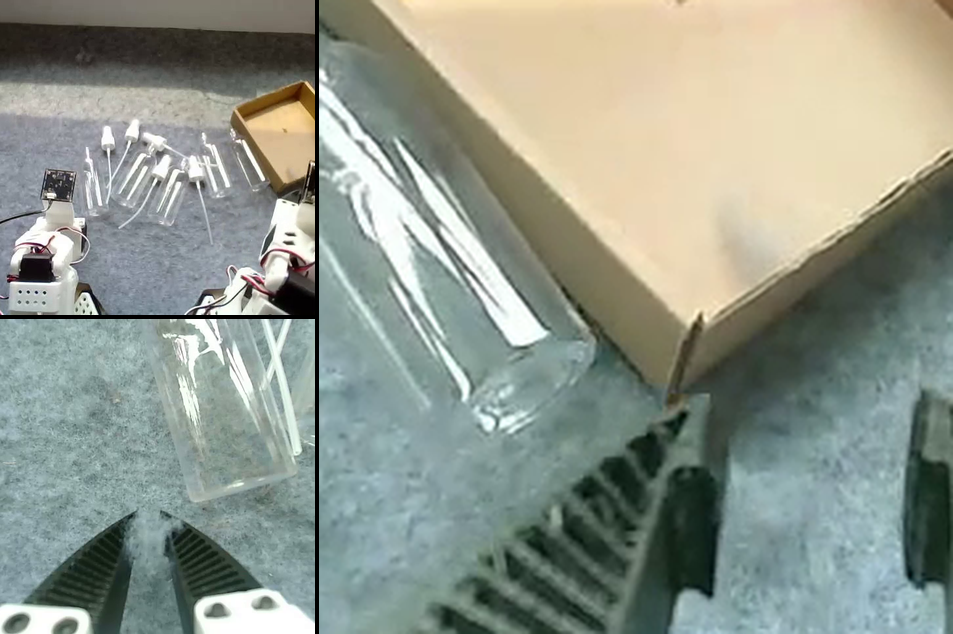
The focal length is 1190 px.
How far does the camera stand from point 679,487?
0.384ft

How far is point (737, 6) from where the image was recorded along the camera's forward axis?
0.33 m

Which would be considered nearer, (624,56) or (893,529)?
(893,529)

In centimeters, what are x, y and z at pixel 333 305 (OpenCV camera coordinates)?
(-6.7, -0.3, 28.4)

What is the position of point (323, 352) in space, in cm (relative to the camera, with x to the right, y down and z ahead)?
(-6.8, 0.7, 27.9)

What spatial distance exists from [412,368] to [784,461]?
8.7 centimetres

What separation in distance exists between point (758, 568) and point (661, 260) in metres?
0.08

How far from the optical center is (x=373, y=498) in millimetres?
268

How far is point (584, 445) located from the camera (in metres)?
0.28

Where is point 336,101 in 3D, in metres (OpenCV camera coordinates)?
(-0.069, -0.050, 0.288)

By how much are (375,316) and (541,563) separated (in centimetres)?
18.7

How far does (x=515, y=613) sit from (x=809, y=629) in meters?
0.18

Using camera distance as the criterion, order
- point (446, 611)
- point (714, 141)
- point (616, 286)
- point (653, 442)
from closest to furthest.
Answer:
point (446, 611), point (653, 442), point (616, 286), point (714, 141)

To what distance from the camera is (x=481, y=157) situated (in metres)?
0.27

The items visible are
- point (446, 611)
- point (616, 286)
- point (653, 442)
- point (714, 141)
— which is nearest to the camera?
point (446, 611)

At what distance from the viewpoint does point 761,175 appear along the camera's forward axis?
30.8 centimetres

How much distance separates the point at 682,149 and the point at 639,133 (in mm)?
12

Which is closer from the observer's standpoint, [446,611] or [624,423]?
[446,611]

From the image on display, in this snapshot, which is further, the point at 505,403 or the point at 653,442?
the point at 505,403

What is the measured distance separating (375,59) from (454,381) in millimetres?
78

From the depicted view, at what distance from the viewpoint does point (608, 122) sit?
0.31 meters

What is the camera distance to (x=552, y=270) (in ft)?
0.93

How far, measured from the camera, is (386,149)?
0.924 feet
